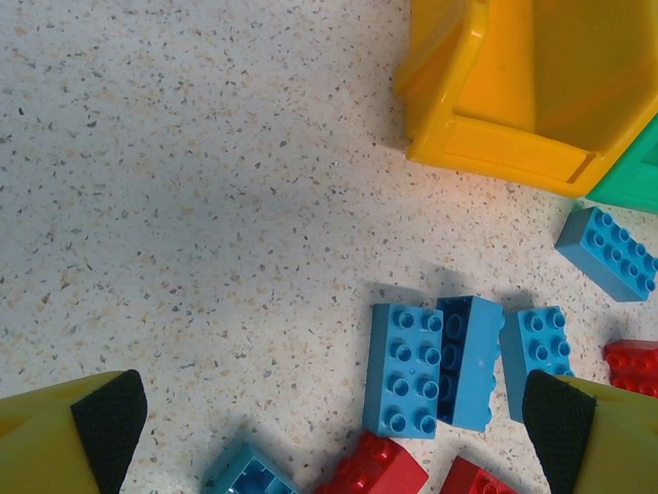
To push the red lego located at (380, 468) toward the blue brick located at (601, 249), should I put my hand on the right or left side of the red lego located at (380, 468), as seen from the camera? -> Left.
Does moving the red lego located at (380, 468) a short way to the right in the image take it farther from the small blue lego located at (533, 340)? -> No.
